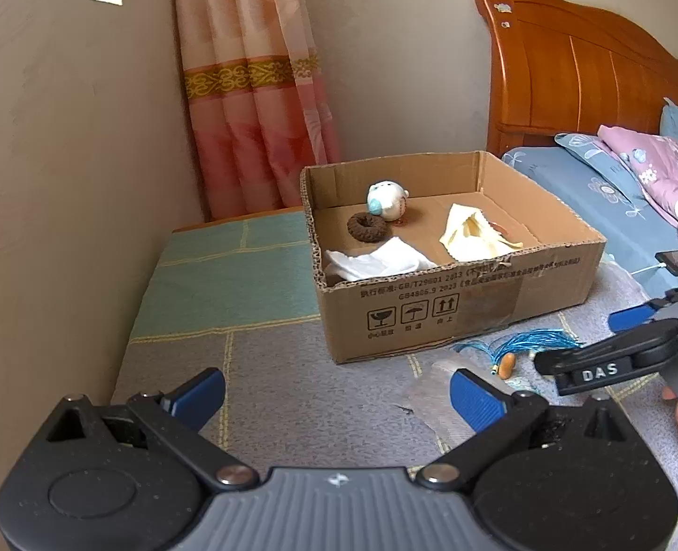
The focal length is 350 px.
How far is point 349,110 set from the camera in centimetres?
108.0

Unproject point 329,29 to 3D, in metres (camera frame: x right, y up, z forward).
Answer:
(-0.029, 0.781, 0.914)

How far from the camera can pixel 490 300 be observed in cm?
25.0

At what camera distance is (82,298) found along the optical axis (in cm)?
25.2

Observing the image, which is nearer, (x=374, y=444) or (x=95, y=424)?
(x=95, y=424)

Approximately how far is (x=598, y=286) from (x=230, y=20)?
77.4 centimetres

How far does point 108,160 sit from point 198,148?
0.384 m

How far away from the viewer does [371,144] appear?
1.161 metres

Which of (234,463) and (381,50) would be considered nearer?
(234,463)

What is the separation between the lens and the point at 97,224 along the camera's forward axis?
0.965 feet

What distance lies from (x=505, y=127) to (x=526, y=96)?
14.4 centimetres

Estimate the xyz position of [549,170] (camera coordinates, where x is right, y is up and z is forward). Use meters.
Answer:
(0.624, 0.318, 0.875)

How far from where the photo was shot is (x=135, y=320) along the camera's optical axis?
13.41 inches

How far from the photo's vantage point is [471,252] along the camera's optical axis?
11.84 inches

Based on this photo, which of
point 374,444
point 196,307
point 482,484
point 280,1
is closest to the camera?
point 482,484

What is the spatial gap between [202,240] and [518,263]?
14.57 inches

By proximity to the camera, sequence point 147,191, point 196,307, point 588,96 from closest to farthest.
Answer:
point 196,307 → point 147,191 → point 588,96

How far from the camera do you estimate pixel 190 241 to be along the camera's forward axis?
1.420 ft

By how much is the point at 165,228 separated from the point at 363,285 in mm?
396

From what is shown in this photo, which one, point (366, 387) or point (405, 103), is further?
point (405, 103)

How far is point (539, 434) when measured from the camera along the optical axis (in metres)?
0.077

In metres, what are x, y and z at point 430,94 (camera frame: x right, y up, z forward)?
(0.319, 0.637, 1.086)

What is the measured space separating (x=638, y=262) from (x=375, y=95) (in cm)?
92.9
